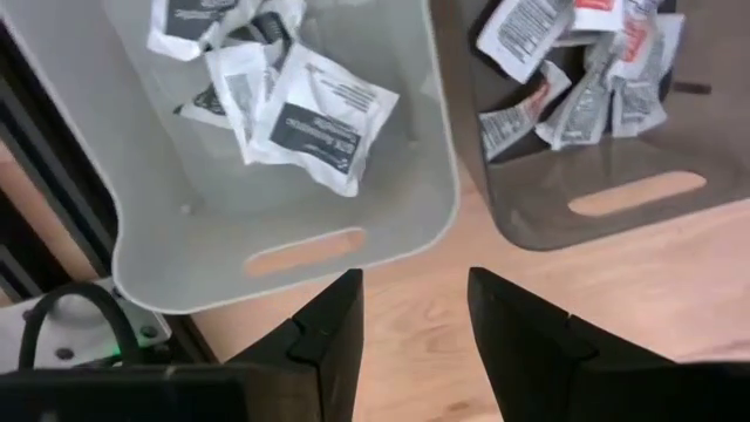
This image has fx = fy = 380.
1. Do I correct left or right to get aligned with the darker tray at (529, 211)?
right
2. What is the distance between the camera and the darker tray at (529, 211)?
17.4 cm
